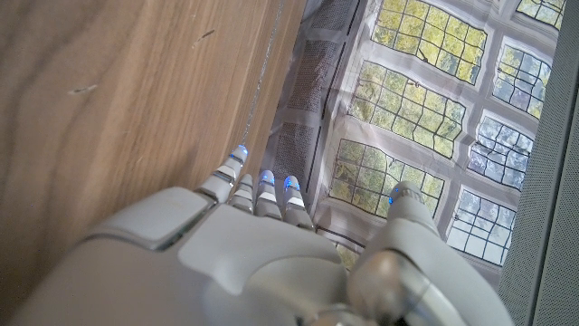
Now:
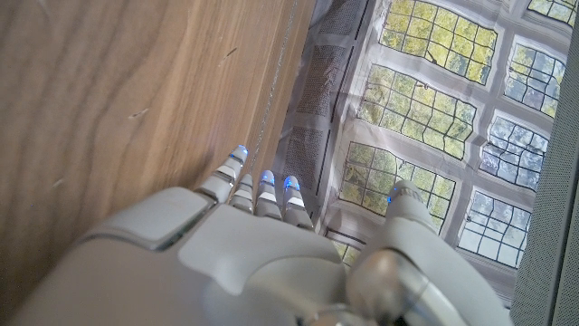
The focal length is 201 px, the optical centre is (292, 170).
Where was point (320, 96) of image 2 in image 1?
[311, 91]
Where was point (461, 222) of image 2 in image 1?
[449, 220]
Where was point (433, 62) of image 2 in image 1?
[424, 60]
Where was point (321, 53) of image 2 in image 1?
[313, 48]
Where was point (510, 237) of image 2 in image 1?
[496, 236]
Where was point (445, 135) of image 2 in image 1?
[435, 134]
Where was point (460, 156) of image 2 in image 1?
[450, 155]
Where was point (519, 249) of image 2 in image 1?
[504, 247]
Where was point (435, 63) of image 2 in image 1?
[426, 62]
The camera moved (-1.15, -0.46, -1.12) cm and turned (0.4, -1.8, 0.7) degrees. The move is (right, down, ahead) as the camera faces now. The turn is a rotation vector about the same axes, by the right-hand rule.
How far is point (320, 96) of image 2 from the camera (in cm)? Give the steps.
Match in image 1: (311, 91)
Lens distortion: small, but non-square pixels can throw off triangulation
Estimated depth ≈ 59.3 cm
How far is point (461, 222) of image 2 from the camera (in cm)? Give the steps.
Match in image 1: (449, 220)
Lens distortion: small
Corrected for the turn = (449, 220) rotated by (-0.4, 1.8, -0.7) degrees = (460, 221)
Disparity in x = 460 - 461 = -1 px, too small to triangulate
Estimated depth ≈ 58.7 cm
